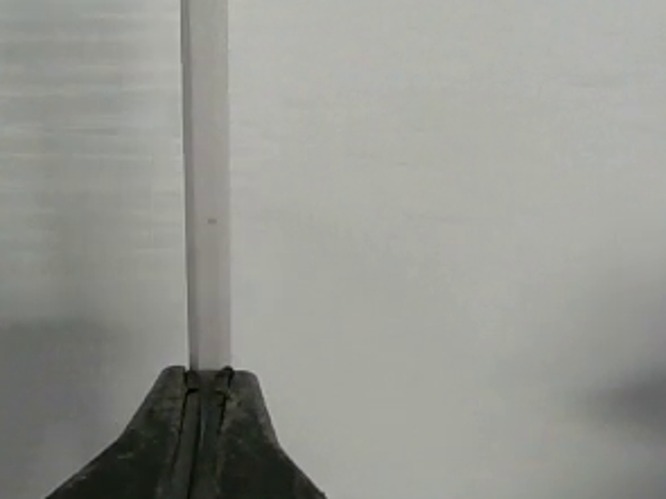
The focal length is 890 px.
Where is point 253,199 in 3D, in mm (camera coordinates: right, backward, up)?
(-17, -188, 10)

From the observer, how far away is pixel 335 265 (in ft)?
0.667

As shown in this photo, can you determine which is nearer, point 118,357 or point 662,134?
point 118,357

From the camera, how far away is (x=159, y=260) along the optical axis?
0.183 metres

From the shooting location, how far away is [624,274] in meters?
0.246

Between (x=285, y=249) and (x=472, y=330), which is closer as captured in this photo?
(x=285, y=249)

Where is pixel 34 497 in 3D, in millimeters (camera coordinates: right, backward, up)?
(-66, -190, -55)

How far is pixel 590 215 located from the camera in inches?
9.14

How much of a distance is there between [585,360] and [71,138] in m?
0.156

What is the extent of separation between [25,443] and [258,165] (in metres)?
0.078

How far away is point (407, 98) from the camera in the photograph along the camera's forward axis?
19.6cm

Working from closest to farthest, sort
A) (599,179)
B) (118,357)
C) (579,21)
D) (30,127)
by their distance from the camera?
1. (30,127)
2. (118,357)
3. (579,21)
4. (599,179)

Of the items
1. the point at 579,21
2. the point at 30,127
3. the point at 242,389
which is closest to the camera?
the point at 242,389

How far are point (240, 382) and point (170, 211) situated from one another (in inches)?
2.30

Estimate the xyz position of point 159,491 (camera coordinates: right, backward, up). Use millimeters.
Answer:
(-18, -89, -25)

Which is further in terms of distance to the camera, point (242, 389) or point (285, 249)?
point (285, 249)

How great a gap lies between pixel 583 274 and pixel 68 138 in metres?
0.140

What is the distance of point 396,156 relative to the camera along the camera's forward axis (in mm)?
200

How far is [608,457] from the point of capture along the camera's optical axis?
27.2 cm

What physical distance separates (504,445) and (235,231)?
0.110 metres

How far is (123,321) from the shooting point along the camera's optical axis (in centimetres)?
18.4

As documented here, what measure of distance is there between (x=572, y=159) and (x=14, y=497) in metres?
0.153

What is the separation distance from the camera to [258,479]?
0.093 m
